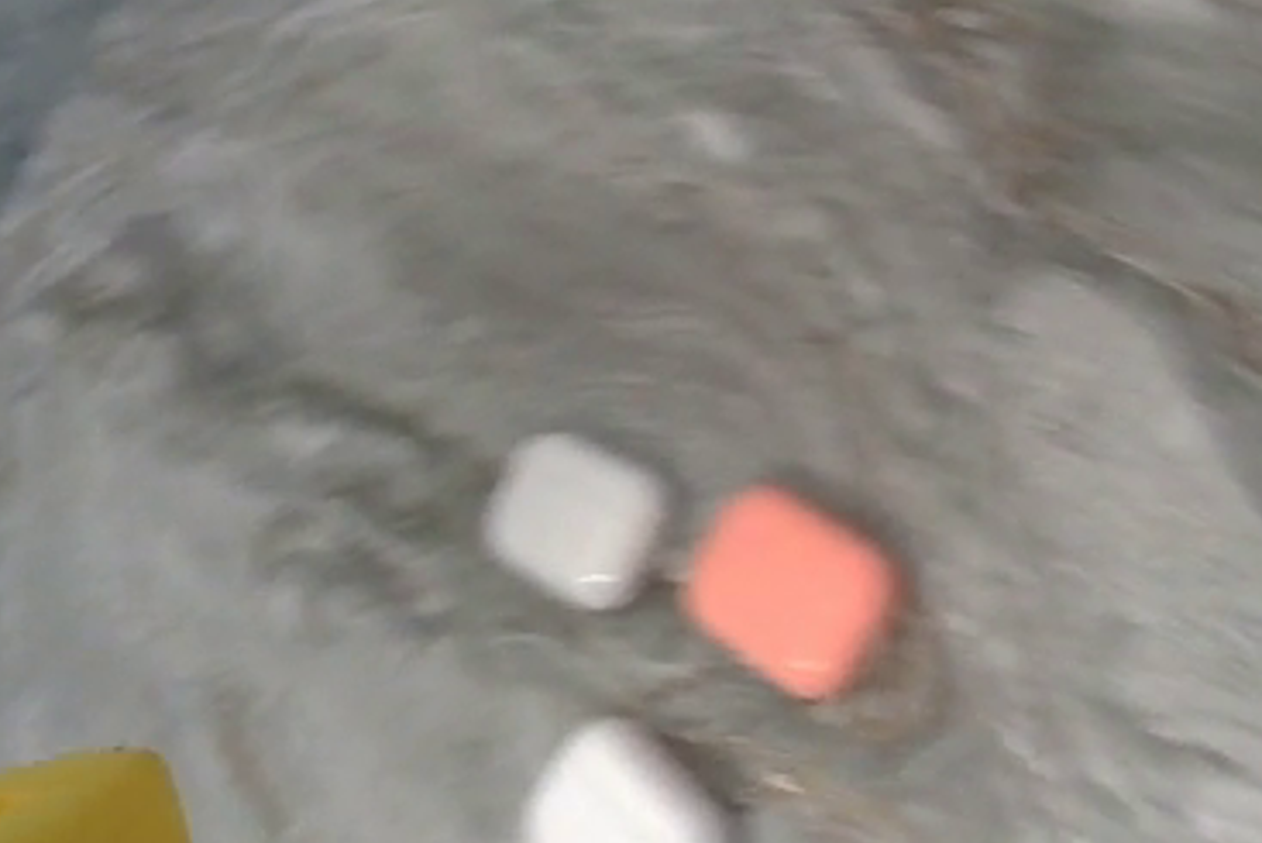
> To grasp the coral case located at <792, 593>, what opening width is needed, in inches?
2.3in
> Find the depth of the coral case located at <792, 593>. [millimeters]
355mm
